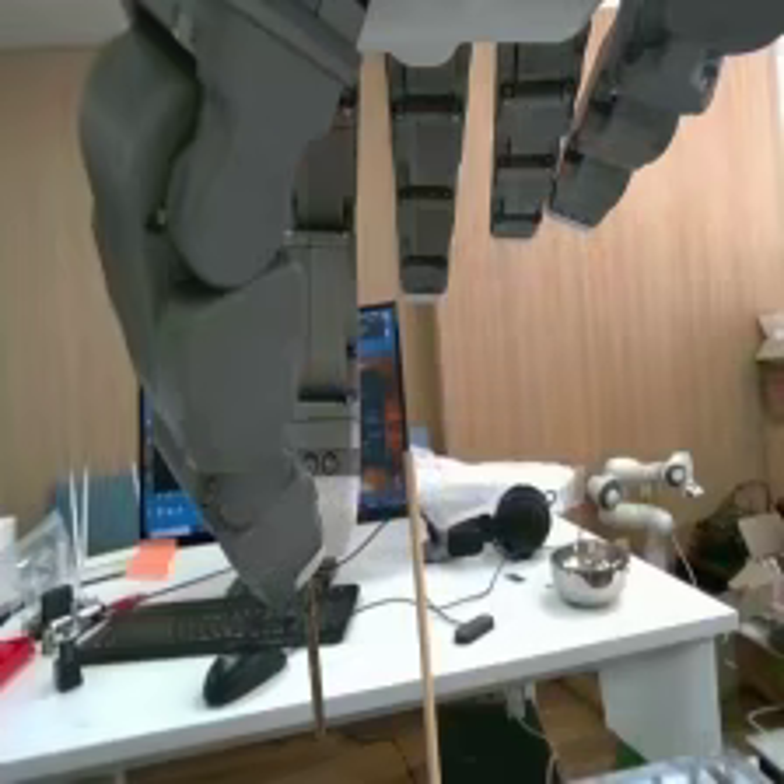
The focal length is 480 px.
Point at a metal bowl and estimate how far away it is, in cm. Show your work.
Location: (589, 572)
Edges: (554, 574), (624, 574)
Size in the image = 624 - 554 = 70 px
True size ≈ 9.6 cm
Depth = focal length × true size / size in the image = 480 × 9.6 / 70 = 65.8 cm
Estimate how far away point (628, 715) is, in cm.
63.3
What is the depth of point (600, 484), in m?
2.340
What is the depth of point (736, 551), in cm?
244.3
